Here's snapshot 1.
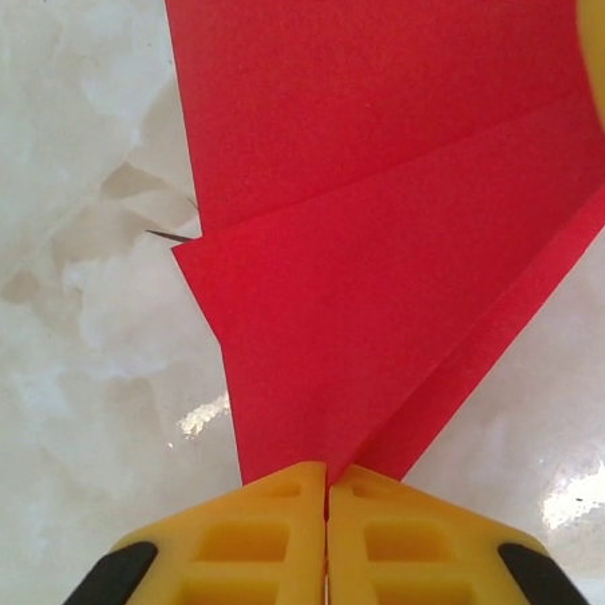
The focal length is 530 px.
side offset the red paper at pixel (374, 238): right by 9 mm
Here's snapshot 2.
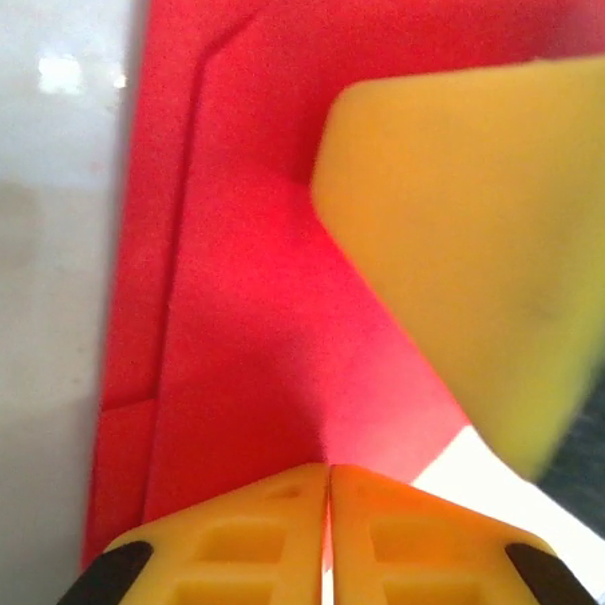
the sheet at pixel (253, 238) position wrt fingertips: left by 10 mm / up by 49 mm / back by 6 mm
